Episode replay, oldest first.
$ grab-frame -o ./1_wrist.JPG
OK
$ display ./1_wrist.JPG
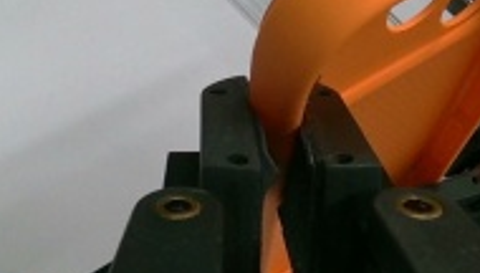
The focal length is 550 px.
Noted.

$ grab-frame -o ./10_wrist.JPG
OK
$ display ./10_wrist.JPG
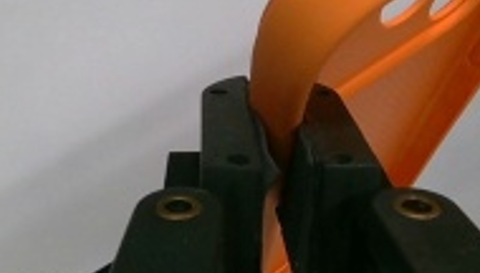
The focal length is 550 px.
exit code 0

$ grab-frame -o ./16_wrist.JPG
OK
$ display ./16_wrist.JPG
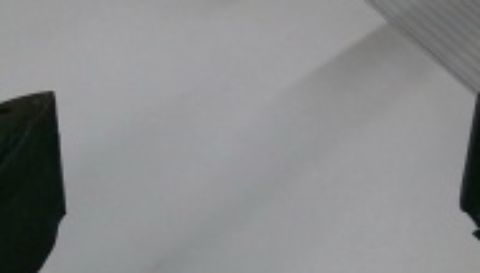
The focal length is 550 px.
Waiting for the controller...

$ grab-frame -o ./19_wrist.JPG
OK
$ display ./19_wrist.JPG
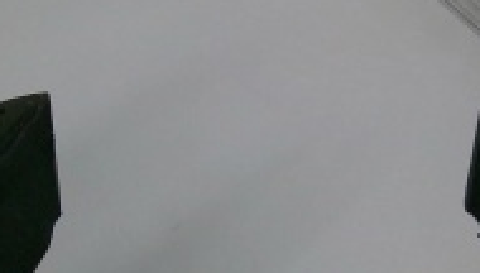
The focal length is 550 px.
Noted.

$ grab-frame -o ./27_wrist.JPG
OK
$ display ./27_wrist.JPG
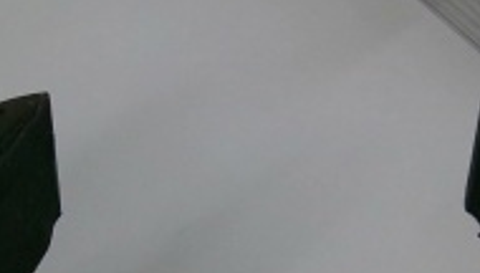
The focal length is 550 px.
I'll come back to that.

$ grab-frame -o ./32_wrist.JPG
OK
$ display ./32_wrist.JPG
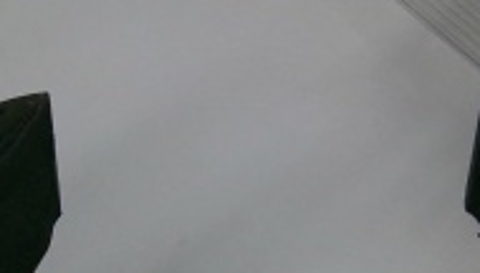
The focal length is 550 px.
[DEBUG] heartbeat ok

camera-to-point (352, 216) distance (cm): 26
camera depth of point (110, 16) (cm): 29
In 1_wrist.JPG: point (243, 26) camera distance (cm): 36
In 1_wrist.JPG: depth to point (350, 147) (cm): 9
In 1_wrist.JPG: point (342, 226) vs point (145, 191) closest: point (342, 226)
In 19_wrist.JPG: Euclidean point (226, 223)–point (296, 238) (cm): 3
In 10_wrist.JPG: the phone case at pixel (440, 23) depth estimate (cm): 12
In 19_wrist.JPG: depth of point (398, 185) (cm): 26
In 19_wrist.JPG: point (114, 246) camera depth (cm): 21
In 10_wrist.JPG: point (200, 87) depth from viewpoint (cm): 28
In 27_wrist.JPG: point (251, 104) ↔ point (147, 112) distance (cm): 5
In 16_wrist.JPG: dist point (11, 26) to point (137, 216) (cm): 12
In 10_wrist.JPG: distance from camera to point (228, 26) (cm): 29
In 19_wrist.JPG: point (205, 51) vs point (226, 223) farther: point (205, 51)
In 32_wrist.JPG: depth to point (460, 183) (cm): 29
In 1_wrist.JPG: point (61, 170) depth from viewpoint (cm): 24
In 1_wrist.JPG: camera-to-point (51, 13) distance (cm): 29
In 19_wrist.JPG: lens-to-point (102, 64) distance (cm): 25
